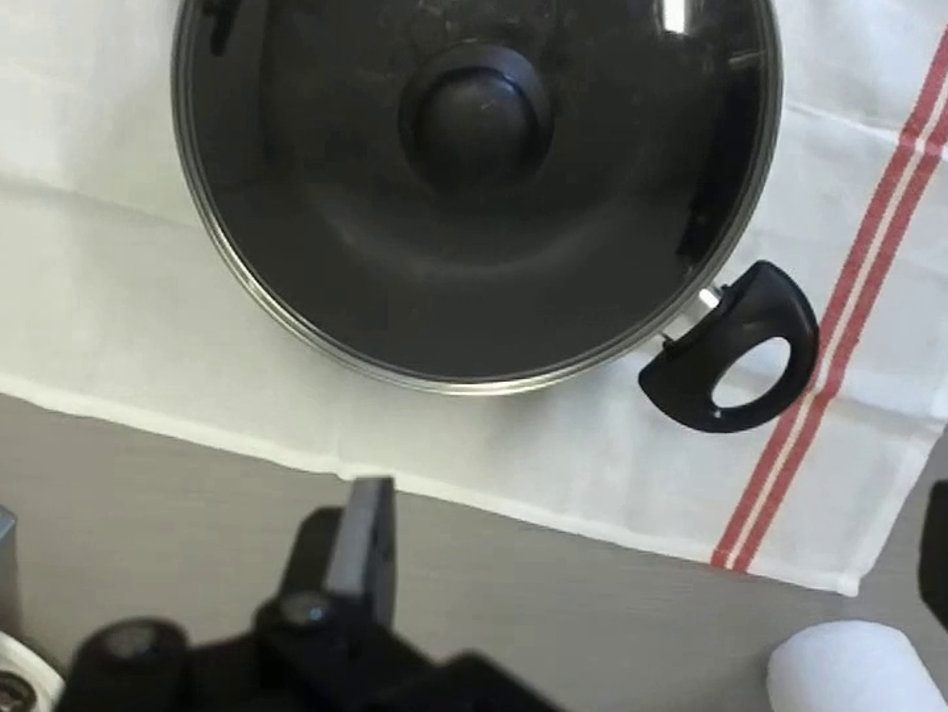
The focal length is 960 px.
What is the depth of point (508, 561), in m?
0.594
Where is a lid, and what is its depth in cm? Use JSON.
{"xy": [480, 103], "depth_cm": 33.5}
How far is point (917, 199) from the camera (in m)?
0.498
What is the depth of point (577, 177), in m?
0.452
